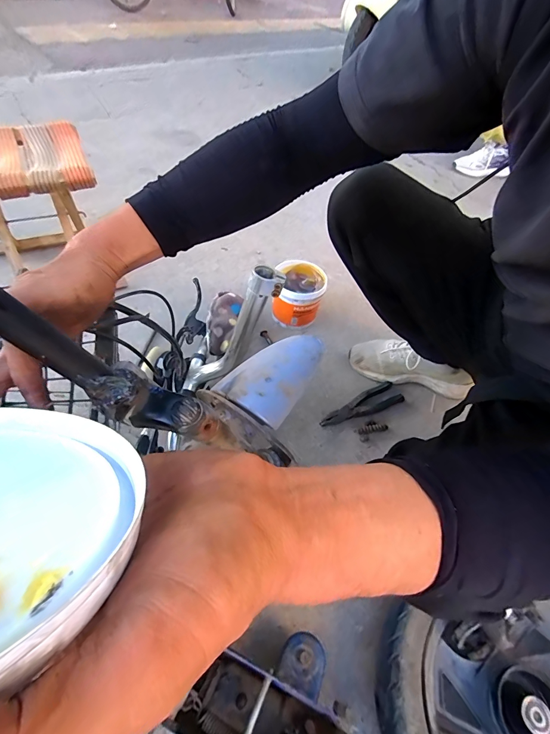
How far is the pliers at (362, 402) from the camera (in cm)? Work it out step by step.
Edge pixels: (322, 427), (400, 393)
True size parallel to the image plane ~ 17.4 cm
Apparent size = sqrt((400 - 322)**2 + (427 - 393)**2) = 85 px
Focal length ~ 350 px
Depth = focal length * true size / apparent size = 350 * 17.4 / 85 = 71.6 cm
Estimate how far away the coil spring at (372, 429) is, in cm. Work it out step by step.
Edge pixels: (357, 431), (387, 425)
True size parallel to the image plane ~ 6.2 cm
Apparent size = sqrt((387 - 357)**2 + (431 - 425)**2) = 31 px
Depth = focal length * true size / apparent size = 350 * 6.2 / 31 = 70.0 cm
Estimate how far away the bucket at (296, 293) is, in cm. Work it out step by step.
Edge pixels: (299, 260), (299, 328)
True size parallel to the image plane ~ 16.2 cm
Apparent size = 328 - 260 = 68 px
Depth = focal length * true size / apparent size = 350 * 16.2 / 68 = 83.4 cm
